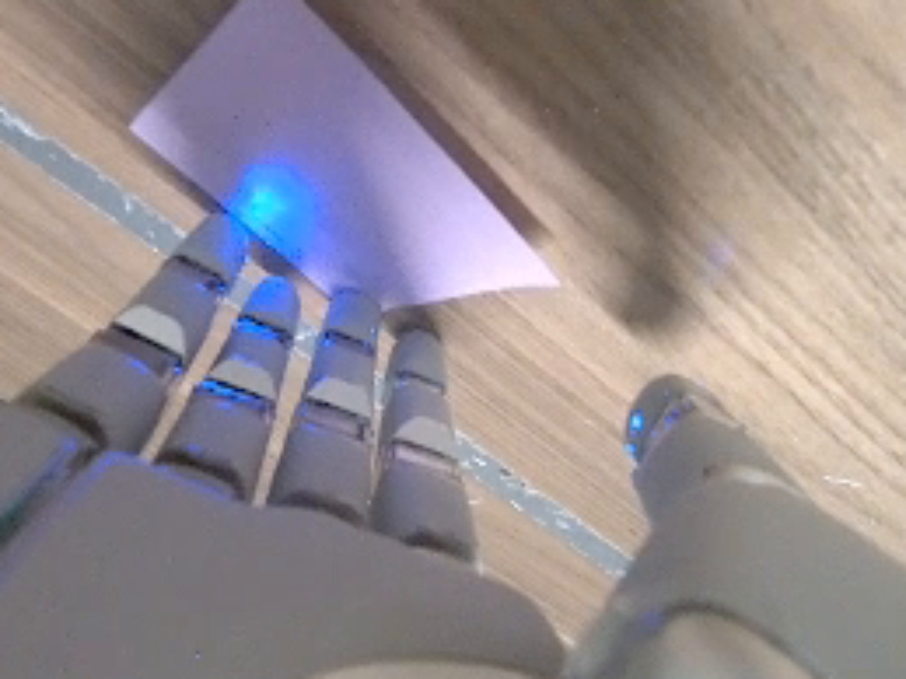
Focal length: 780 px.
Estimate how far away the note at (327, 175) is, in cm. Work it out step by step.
Physical size ≈ 5.8 cm
Edge pixels: (199, 47), (452, 300)
Size in the image = √((452 - 199)² + (300 - 47)²) = 358 px
Depth = focal length × physical size / size in the image = 780 × 5.8 / 358 = 12.6 cm
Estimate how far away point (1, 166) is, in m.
0.164
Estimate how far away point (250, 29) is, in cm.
11.3
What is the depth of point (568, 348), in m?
0.141
